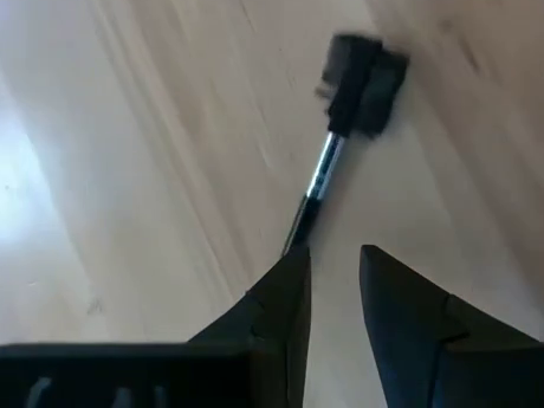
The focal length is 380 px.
I'm trying to aim at the silver ferrule seen at (335, 141) — tell me the sideways and up/down shift.
A: left: 0.1 centimeters, down: 3.2 centimeters
B: left: 0.1 centimeters, up: 3.2 centimeters
B
To aim at the small black comb-headed brush seen at (364, 70), where should the TCP go, across and up or down?
A: right: 0.7 centimeters, up: 5.2 centimeters
B: right: 0.7 centimeters, down: 5.2 centimeters
A
Measured only along the gripper's pointing direction, how far away from the fingertips is the silver ferrule seen at (335, 141) in centimeters?
1.9 centimeters
How much reach is still needed along the approach axis to get level with the small black comb-headed brush seen at (364, 70) in centimeters?
1.9 centimeters
